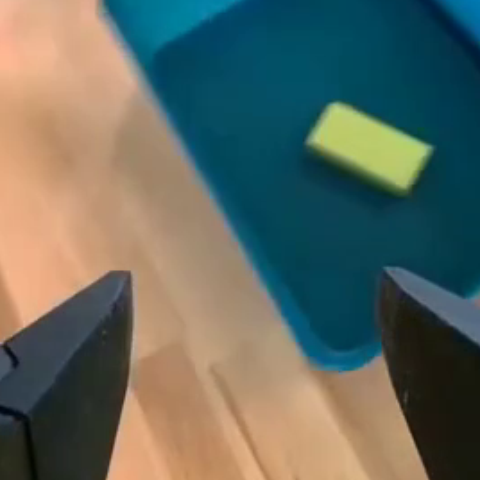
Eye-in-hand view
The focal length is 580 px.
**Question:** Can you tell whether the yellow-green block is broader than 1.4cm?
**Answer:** Yes

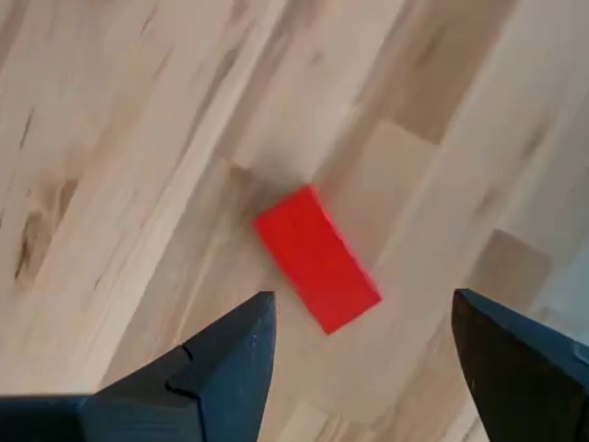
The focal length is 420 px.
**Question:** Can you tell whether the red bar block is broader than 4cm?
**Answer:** No

